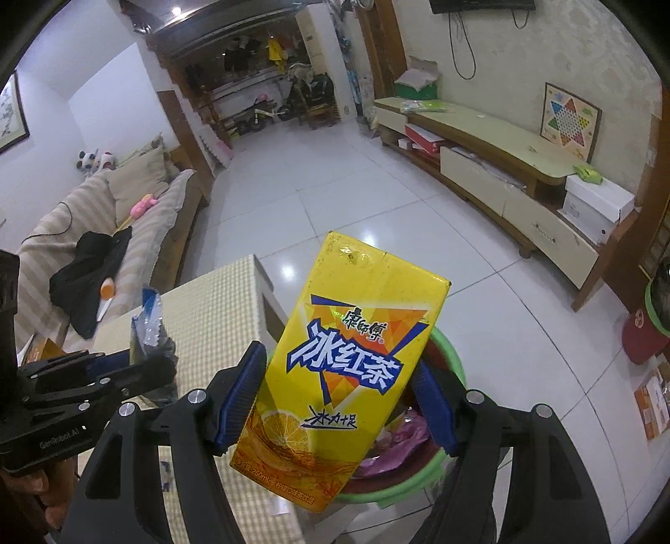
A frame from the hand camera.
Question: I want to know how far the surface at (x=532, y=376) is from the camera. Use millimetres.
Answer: It's roughly 584 mm from the lens.

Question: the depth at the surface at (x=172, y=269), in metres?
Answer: Its depth is about 1.076 m.

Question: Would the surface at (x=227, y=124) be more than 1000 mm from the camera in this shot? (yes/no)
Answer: yes

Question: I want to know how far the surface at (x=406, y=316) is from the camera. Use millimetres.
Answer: The depth is 96 mm.

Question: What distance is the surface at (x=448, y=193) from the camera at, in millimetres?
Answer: It's 1269 mm away.

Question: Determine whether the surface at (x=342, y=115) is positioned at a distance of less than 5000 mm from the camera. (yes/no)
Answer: yes

